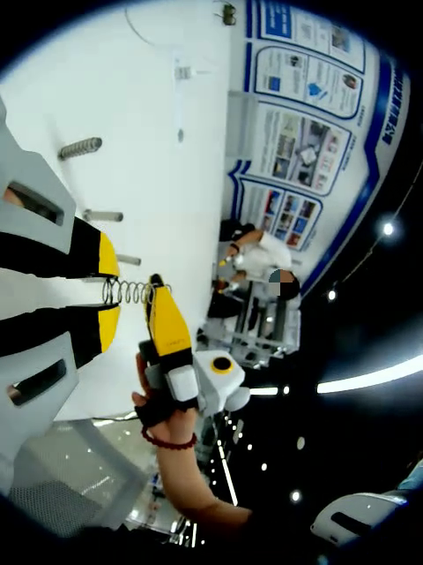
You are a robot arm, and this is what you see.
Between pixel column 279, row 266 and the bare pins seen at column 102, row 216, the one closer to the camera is the bare pins seen at column 102, row 216.
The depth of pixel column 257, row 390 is 15.5ft.
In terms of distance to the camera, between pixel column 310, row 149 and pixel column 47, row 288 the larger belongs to pixel column 310, row 149.
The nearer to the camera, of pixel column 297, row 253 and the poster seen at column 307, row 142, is the poster seen at column 307, row 142.
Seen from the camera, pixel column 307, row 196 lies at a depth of 6.2ft.
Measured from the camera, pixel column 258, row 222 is 8.2ft away.
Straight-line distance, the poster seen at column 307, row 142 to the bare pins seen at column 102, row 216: 7.2ft.
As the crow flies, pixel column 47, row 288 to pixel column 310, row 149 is 7.6ft.
